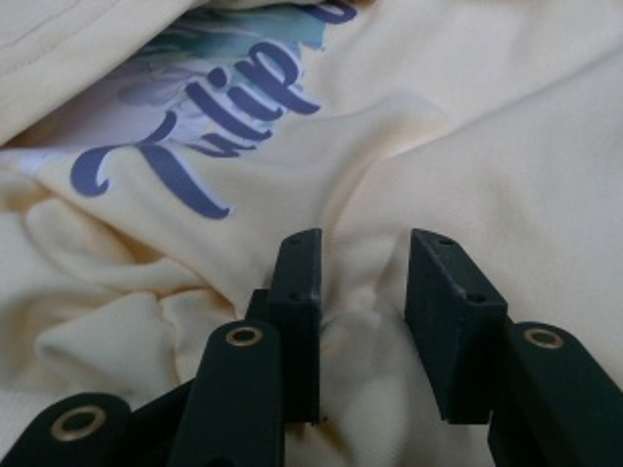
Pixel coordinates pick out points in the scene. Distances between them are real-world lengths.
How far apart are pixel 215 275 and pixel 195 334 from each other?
0.041ft

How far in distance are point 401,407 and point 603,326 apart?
0.192 feet

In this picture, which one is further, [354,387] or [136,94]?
[136,94]

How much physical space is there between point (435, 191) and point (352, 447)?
6.1 cm

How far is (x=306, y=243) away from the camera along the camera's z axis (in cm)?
9.1

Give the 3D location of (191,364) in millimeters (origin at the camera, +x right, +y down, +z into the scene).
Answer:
(-23, 26, 87)

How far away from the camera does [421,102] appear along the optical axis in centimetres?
12.2

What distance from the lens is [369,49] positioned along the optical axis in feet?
0.466

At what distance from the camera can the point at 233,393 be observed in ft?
0.191

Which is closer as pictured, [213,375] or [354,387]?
[213,375]

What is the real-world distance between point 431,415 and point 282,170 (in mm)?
60

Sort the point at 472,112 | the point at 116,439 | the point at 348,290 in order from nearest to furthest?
the point at 116,439 → the point at 348,290 → the point at 472,112

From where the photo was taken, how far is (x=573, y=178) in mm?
125

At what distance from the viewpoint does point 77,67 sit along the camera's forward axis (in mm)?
111

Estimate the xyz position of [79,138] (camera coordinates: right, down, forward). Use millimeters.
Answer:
(-60, -25, 115)

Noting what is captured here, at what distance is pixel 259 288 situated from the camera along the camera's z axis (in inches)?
3.68

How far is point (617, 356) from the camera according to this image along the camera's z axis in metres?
0.096

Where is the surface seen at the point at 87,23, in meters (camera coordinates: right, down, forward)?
(-0.060, -0.057, 0.120)

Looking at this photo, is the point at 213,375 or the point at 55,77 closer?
the point at 213,375

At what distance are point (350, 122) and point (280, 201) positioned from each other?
0.032 metres

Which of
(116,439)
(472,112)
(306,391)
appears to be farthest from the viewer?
(472,112)

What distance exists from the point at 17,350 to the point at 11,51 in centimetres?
6.6

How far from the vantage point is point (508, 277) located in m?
0.097
